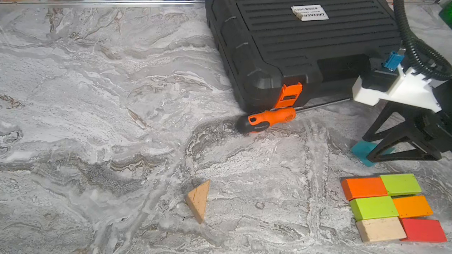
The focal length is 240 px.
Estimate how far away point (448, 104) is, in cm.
29.7
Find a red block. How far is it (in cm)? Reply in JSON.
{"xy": [423, 230], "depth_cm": 35.1}
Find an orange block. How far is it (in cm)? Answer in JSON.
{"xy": [366, 186], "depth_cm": 37.6}
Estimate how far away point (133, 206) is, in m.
0.349
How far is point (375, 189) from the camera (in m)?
0.375
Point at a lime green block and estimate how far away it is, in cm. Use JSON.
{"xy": [375, 208], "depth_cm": 36.2}
